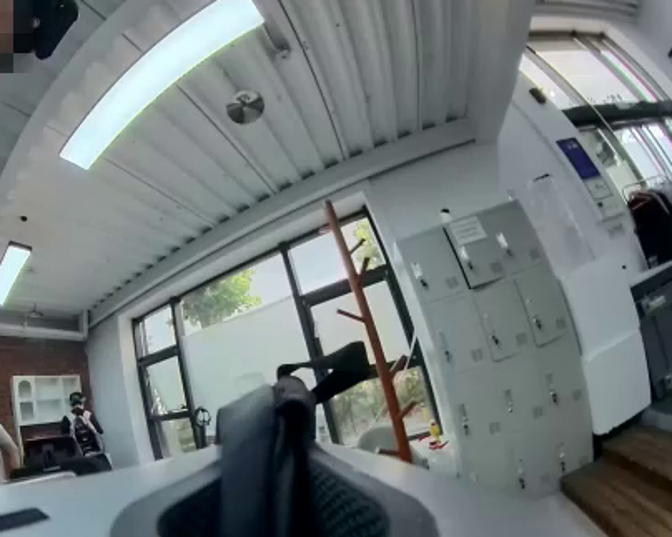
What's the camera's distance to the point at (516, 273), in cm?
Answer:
Estimated at 147.1 cm.
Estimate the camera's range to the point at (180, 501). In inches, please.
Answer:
The camera is 1.8 in from the point at (180, 501).
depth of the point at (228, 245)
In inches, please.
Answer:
The point at (228, 245) sits about 100.1 in away.
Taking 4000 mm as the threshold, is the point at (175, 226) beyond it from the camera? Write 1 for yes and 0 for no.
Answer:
0
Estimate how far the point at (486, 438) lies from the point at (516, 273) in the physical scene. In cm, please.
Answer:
I'd say 100.5 cm.
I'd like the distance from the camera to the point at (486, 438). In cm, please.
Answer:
Looks like 122.0 cm.
